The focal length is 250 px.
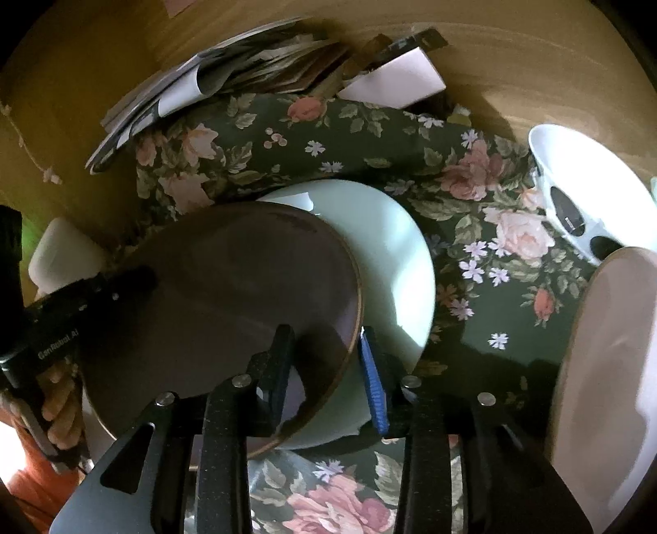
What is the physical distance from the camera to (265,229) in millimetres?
177

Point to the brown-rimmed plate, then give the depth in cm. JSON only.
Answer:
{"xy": [230, 296], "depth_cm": 15.5}

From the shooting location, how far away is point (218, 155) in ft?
0.512

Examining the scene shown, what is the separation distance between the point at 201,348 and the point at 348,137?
5.98 inches

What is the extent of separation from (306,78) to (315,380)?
17.3 cm

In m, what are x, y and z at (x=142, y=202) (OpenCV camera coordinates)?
(-0.189, -0.074, 0.212)

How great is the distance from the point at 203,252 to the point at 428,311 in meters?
0.158

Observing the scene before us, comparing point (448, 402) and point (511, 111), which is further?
point (511, 111)

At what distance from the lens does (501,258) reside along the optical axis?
5.07 inches

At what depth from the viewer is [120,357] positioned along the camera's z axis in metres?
0.120

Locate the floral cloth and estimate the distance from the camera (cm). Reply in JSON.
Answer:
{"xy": [472, 230], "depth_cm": 14.3}

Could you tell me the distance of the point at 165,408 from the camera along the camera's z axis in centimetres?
6.1

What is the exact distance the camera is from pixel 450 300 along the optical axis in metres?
0.129

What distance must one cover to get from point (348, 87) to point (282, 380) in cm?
17.7

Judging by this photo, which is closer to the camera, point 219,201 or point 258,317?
point 258,317

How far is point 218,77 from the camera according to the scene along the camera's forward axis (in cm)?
11.0

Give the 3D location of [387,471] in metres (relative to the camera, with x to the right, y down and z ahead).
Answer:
(0.032, 0.097, 0.093)

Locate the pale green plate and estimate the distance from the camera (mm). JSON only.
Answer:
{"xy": [394, 263], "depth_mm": 144}

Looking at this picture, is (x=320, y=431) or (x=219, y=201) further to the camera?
(x=219, y=201)

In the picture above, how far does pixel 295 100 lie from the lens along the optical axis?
0.122 m

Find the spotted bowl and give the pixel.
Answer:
(575, 214)
